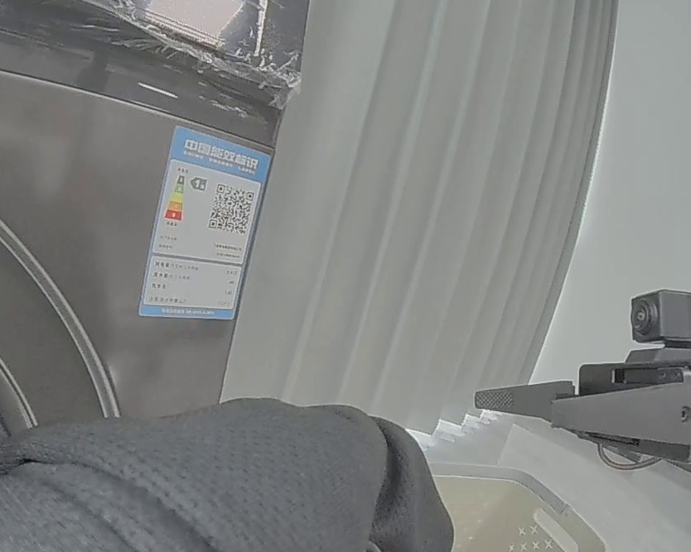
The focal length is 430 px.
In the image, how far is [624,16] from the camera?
205.7 cm

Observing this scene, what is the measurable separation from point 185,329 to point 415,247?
0.951 m

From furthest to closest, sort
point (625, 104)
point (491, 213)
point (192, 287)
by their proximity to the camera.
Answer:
point (625, 104)
point (491, 213)
point (192, 287)

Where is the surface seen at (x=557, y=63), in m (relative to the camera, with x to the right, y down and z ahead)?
(0.827, -0.831, 1.514)

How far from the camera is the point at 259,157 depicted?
260 mm

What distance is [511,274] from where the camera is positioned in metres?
1.663

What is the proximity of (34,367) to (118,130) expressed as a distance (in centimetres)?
13.8

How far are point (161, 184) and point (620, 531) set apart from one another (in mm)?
1662

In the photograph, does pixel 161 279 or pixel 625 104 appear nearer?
pixel 161 279

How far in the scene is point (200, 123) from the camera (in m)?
0.227

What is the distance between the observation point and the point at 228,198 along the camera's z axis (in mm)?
251

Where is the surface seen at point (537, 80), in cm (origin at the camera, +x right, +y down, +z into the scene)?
(68.7, -69.9, 141.8)

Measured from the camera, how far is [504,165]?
54.68 inches

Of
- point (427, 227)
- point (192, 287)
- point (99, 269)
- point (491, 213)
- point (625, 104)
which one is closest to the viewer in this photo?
point (99, 269)

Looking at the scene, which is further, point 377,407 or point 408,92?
point 377,407

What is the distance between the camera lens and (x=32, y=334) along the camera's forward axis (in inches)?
7.58

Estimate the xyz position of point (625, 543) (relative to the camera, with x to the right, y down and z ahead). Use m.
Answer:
(0.927, 0.834, 1.102)

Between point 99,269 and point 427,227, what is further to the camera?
point 427,227

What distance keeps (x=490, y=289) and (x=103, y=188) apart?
1.532 m

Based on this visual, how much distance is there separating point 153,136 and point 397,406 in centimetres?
126.5

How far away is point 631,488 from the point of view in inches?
60.12

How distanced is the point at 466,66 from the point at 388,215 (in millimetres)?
494

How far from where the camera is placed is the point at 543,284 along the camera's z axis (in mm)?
1998
